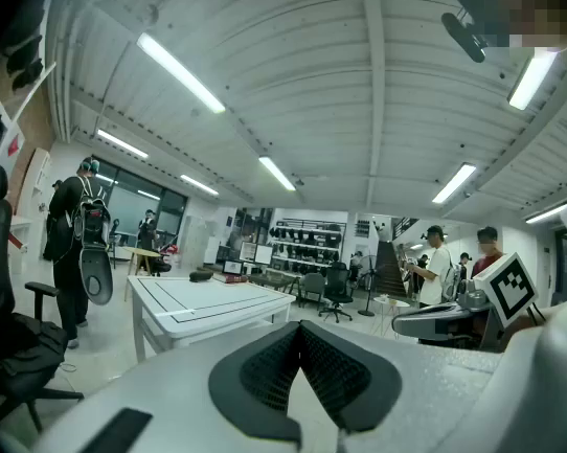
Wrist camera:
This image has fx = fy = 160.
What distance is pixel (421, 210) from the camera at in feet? Roughly 11.1 feet.
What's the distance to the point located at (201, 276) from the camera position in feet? Roughly 3.1 feet.
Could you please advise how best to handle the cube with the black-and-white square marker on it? Hold it gently by its edges so that the printed marker stays clean, flat and uncovered.
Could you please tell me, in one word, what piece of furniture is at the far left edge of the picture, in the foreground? Chair
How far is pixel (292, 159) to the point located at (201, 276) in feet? Roughly 9.2 feet.
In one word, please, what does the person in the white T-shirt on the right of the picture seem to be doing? Standing
